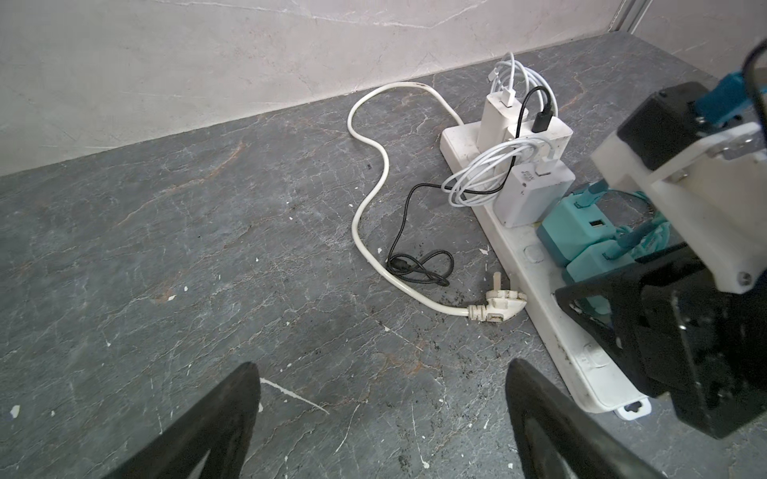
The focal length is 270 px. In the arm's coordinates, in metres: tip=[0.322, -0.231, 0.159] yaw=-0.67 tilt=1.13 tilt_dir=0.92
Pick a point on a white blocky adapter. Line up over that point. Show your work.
White blocky adapter: pixel (539, 182)
Spot straight below the gripper: (391, 418)
Gap right in the image ≈ 0.133 m
Gap up in the image ≈ 0.154 m
Image right, in the arm's axes = (cos(yaw), sin(yaw)) = (cos(-0.67), sin(-0.67)) = (0.784, -0.621)
Image up, in the arm's axes = (-sin(yaw), cos(yaw)) = (0.621, 0.784)
Move = gap right × image right + gap up × image up = 0.133 × (0.784, -0.621) + 0.154 × (0.621, 0.784) = (0.200, 0.038) m
Target = tip + move = (0.322, -0.231) + (0.200, 0.038) = (0.522, -0.193) m
Length of the move = √(0.200² + 0.038²) = 0.204 m
Lined up before the move (within 0.02 m)? 0.204 ≥ 0.02, so no
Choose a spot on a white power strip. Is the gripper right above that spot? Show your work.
White power strip: pixel (600, 386)
Spot straight below the gripper: (391, 418)
Gap right in the image ≈ 0.153 m
Gap up in the image ≈ 0.015 m
Image right, in the arm's axes = (cos(yaw), sin(yaw)) = (cos(-0.67), sin(-0.67)) = (0.784, -0.621)
Image up, in the arm's axes = (-sin(yaw), cos(yaw)) = (0.621, 0.784)
Move = gap right × image right + gap up × image up = 0.153 × (0.784, -0.621) + 0.015 × (0.621, 0.784) = (0.129, -0.083) m
Target = tip + move = (0.322, -0.231) + (0.129, -0.083) = (0.451, -0.314) m
Length of the move = √(0.129² + (-0.083)²) = 0.153 m
Lined up (within 0.02 m)? 0.153 ≥ 0.02, so no
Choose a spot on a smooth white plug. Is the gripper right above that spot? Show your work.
Smooth white plug: pixel (507, 301)
Spot straight below the gripper: (391, 418)
Gap right in the image ≈ 0.106 m
Gap up in the image ≈ 0.079 m
Image right, in the arm's axes = (cos(yaw), sin(yaw)) = (cos(-0.67), sin(-0.67)) = (0.784, -0.621)
Image up, in the arm's axes = (-sin(yaw), cos(yaw)) = (0.621, 0.784)
Move = gap right × image right + gap up × image up = 0.106 × (0.784, -0.621) + 0.079 × (0.621, 0.784) = (0.132, -0.004) m
Target = tip + move = (0.322, -0.231) + (0.132, -0.004) = (0.454, -0.235) m
Length of the move = √(0.132² + (-0.004)²) = 0.132 m
Lined up (within 0.02 m)? 0.132 ≥ 0.02, so no
